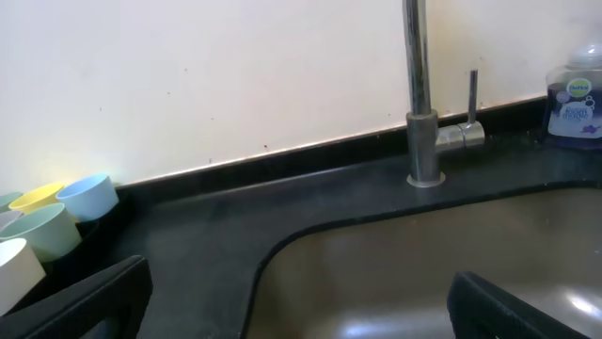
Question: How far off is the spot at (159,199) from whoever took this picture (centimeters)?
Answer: 51 centimeters

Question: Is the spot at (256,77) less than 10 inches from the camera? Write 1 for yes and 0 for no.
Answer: 0

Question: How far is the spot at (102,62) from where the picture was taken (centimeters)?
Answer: 45 centimeters

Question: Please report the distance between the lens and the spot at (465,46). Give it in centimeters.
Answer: 41 centimeters

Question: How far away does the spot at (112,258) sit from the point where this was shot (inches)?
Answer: 16 inches

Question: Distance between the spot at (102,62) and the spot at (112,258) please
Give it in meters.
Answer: 0.28 meters

